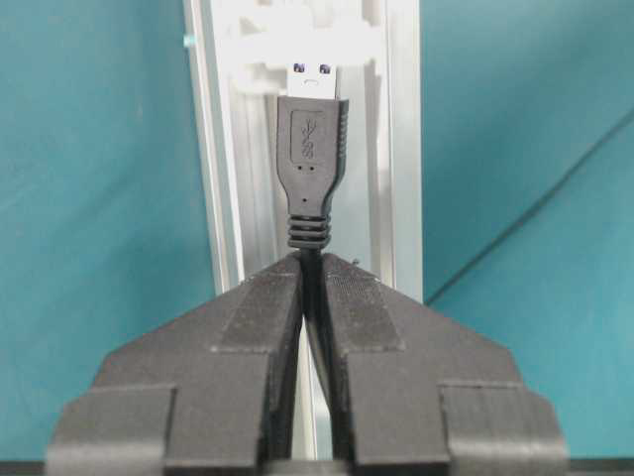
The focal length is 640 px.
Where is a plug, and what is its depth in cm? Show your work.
Pixel: (311, 114)
Opposite edges: (309, 248), (313, 63)
Size in pixels = sqrt((313 - 309)**2 + (248 - 63)**2) = 185 px
True size ~ 4.3 cm
Distance from the camera = focal length * true size / size in pixels = 640 * 4.3 / 185 = 14.9 cm
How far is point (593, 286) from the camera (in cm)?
27.6
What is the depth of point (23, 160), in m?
0.17
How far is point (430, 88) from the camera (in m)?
0.22
